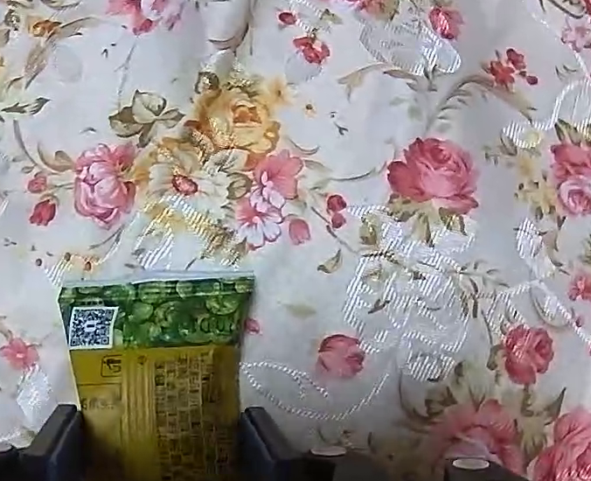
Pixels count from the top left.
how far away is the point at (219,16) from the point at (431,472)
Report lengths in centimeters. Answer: 14.9 cm
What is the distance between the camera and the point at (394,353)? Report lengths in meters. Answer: 0.175 m
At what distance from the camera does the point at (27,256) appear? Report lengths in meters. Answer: 0.180 m
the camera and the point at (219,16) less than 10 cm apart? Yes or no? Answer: no
